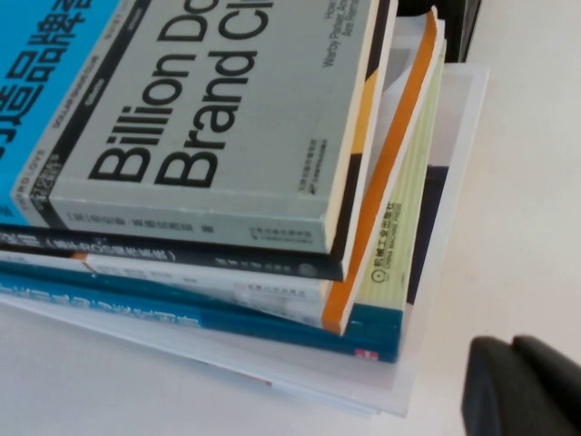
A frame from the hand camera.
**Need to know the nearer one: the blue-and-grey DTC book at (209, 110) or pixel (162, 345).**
the blue-and-grey DTC book at (209, 110)

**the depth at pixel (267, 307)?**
227 mm

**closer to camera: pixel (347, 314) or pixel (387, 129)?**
pixel (347, 314)

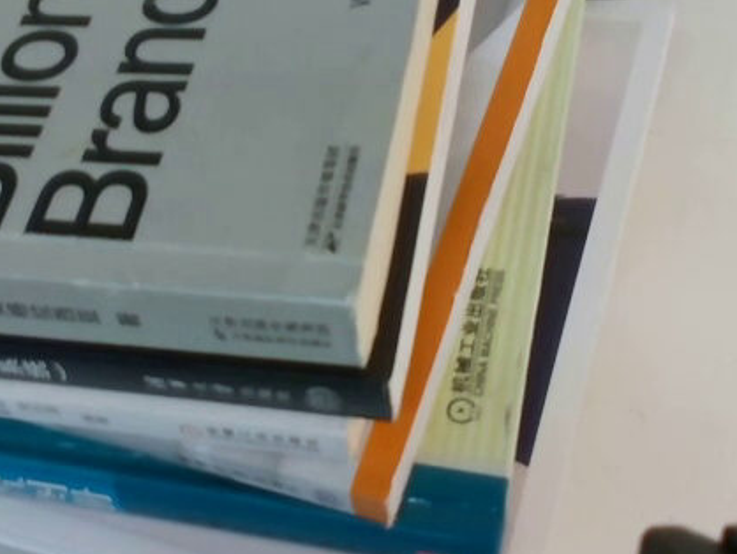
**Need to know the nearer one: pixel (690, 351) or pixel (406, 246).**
pixel (406, 246)

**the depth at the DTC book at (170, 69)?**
218 mm

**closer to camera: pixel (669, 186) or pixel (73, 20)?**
pixel (73, 20)

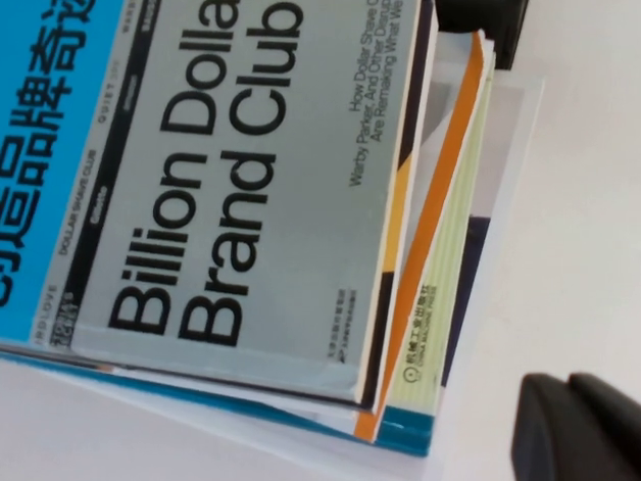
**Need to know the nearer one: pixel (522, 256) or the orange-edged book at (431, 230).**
the orange-edged book at (431, 230)

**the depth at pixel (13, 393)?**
358 mm

